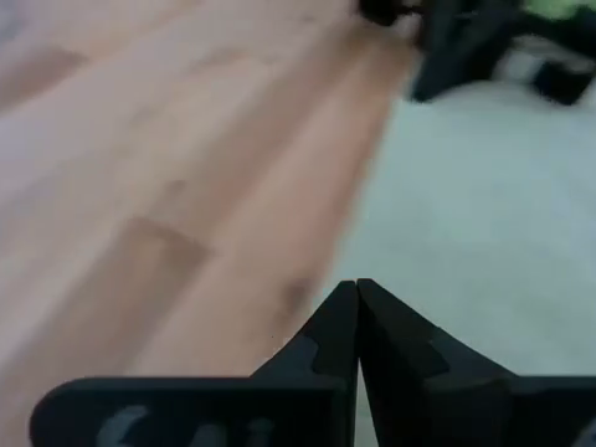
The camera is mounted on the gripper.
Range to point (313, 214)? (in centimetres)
Roughly 19.3 centimetres.

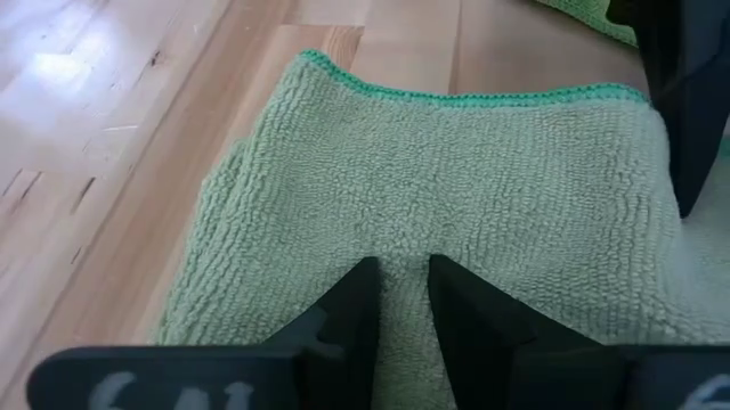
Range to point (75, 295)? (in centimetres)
Roughly 10.4 centimetres.

